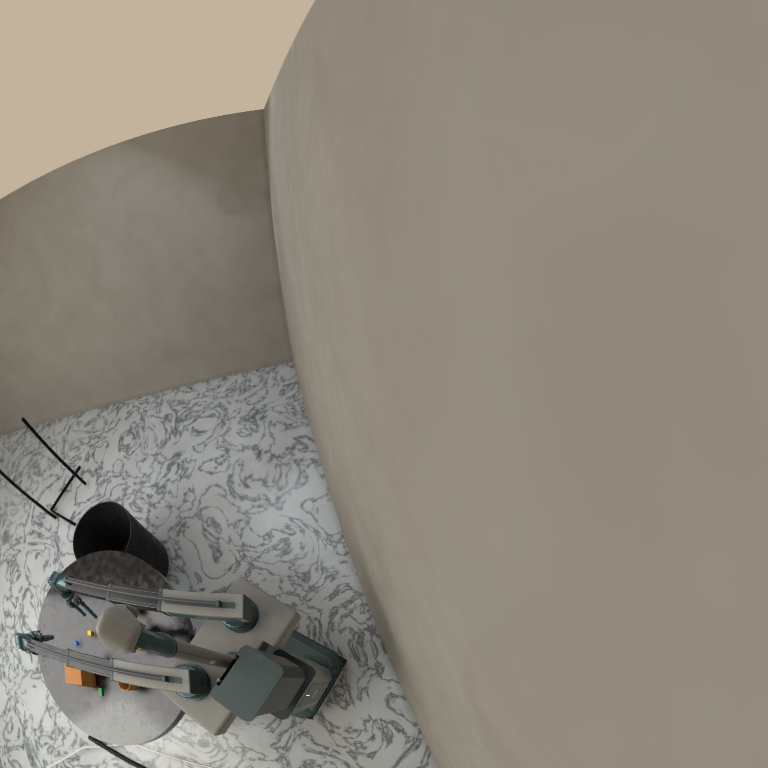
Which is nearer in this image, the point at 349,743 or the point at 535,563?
the point at 535,563

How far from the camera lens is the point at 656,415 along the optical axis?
0.314ft

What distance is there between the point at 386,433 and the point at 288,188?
102.6cm

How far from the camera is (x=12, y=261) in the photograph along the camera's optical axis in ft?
5.79

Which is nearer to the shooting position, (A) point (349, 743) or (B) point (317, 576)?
(A) point (349, 743)

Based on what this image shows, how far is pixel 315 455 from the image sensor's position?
287.1 centimetres

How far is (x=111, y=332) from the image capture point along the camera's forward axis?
8.963ft

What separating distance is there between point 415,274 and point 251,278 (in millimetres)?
3188

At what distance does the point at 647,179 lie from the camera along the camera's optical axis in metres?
0.07

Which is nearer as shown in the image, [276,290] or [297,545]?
[297,545]

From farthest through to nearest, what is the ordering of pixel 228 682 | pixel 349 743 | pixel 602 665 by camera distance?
1. pixel 349 743
2. pixel 228 682
3. pixel 602 665

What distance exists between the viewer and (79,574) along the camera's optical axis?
1.19 meters

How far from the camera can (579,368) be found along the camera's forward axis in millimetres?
130

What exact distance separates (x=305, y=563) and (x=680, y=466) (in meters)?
2.48

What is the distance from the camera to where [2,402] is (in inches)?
95.37

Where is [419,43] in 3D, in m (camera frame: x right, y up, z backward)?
(0.024, 0.233, -0.154)

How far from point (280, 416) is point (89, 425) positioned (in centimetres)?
240.9

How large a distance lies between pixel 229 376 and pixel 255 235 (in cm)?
161.4

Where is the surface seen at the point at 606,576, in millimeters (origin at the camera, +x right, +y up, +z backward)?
(107, -92, -124)

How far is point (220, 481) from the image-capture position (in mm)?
2611

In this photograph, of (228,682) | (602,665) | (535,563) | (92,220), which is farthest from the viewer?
(92,220)

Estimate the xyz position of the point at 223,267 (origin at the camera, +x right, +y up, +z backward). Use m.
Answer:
(-1.491, 1.082, -2.855)

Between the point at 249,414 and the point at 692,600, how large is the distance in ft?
11.30
